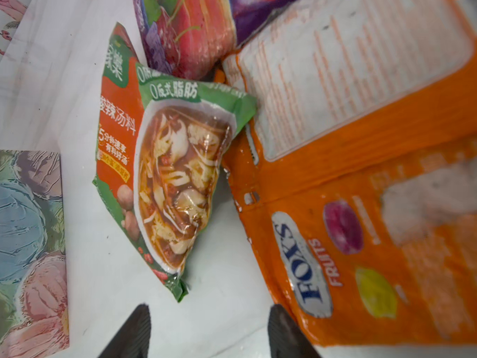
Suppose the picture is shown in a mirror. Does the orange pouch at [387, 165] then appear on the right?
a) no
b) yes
a

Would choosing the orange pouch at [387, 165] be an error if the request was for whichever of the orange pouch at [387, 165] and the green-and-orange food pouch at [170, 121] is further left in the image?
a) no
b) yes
b

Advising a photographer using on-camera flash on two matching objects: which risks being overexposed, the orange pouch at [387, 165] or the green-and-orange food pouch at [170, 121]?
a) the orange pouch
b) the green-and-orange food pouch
a

